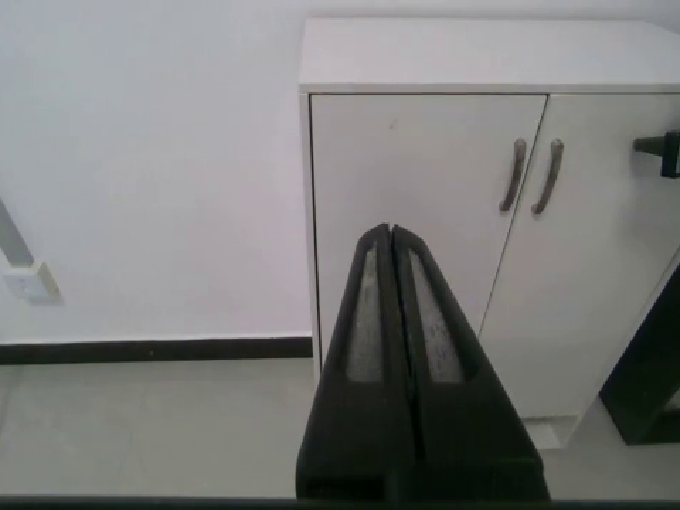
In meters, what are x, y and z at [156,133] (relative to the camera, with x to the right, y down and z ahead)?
(-0.306, -0.203, 0.791)

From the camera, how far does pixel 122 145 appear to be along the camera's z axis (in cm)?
80.3

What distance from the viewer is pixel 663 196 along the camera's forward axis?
57.2 cm

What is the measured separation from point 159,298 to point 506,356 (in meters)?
0.728

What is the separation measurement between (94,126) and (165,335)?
517 millimetres

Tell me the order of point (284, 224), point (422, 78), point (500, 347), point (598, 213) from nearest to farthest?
1. point (422, 78)
2. point (598, 213)
3. point (500, 347)
4. point (284, 224)

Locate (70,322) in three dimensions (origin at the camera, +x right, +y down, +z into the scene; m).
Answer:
(-0.613, 0.153, 1.073)

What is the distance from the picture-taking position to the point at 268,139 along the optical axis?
800mm

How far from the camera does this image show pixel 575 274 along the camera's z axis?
649 millimetres

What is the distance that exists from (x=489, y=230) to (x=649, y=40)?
1.121 ft

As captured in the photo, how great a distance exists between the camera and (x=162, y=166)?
830 mm

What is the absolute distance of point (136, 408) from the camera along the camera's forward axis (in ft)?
3.504

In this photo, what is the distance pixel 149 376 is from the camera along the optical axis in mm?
1124

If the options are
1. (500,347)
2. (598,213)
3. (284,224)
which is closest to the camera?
(598,213)

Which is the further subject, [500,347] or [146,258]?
[146,258]

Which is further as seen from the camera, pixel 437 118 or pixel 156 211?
pixel 156 211

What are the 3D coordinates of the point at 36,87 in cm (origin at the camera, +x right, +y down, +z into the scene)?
(-47.1, -26.1, 73.8)

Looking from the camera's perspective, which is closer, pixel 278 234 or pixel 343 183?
pixel 343 183

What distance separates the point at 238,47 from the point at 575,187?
1.700 feet

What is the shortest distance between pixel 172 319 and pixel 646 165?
95.5cm

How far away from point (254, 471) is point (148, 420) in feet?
0.904

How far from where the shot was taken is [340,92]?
457mm

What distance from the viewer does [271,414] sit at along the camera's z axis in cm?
105.6
